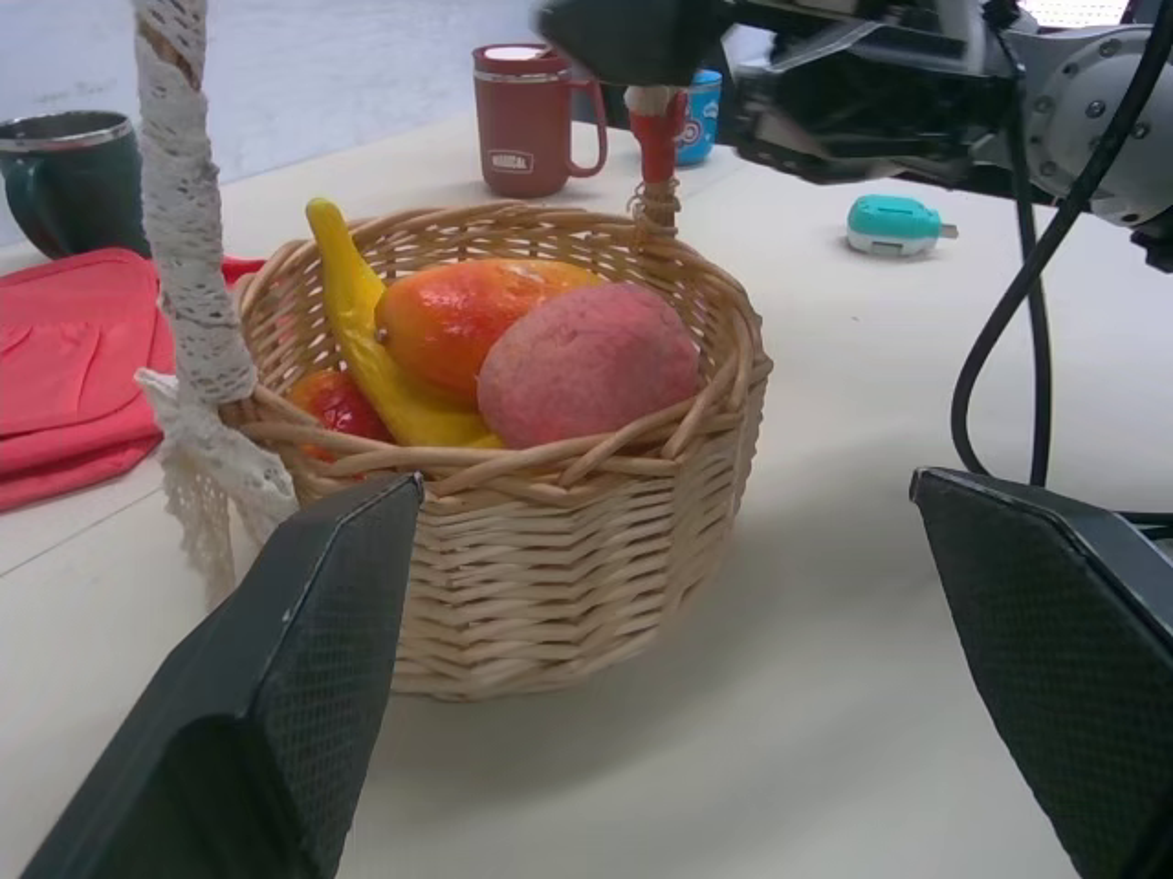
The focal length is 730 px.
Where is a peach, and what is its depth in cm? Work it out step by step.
Pixel: (600, 358)
Endpoints: (478, 404), (684, 326)
Size in the image = sqrt((684 - 478)^2 + (404 - 326)^2) = 220 px
True size ≈ 6.7 cm
Distance from the camera = focal length * true size / size in the image = 730 * 6.7 / 220 = 22.2 cm
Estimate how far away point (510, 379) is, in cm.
21.1
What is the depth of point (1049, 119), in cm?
24.1
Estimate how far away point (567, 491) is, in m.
0.179
